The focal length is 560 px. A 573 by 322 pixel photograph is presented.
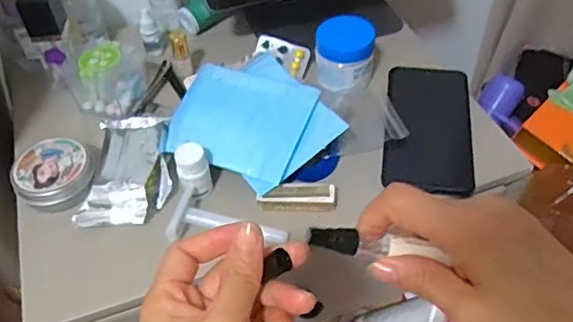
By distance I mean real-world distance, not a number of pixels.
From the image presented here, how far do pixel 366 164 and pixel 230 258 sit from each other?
25.4 centimetres

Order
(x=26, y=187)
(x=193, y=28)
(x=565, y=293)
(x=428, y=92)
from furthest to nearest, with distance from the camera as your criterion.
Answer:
1. (x=193, y=28)
2. (x=428, y=92)
3. (x=26, y=187)
4. (x=565, y=293)

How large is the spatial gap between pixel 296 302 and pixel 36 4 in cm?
40.5

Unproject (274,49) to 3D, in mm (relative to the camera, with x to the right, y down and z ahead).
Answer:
(-13, -118, 599)

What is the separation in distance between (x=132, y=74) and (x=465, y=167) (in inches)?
13.25

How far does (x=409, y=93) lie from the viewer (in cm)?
56.4

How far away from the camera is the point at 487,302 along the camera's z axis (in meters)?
0.246

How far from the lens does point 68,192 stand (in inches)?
19.63

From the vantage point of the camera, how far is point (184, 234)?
0.463 m

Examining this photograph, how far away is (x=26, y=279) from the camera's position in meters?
0.454

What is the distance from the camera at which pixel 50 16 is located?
528 mm

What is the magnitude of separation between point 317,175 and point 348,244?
22.2 centimetres

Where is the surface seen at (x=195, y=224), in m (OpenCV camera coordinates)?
(-0.076, 0.053, 0.469)

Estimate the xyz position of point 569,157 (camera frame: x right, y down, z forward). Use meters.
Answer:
(0.334, -0.004, 0.664)

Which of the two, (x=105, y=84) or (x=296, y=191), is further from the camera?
(x=105, y=84)

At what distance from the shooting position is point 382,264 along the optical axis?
28.9 cm

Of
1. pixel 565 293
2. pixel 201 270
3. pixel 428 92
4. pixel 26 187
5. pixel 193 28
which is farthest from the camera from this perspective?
pixel 193 28

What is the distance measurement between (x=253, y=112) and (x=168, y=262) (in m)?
0.227

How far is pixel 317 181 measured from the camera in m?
0.506

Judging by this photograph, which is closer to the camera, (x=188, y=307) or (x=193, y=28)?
(x=188, y=307)

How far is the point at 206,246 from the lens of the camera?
1.003ft

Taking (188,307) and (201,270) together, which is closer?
(188,307)

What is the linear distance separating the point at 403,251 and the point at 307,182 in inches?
8.08
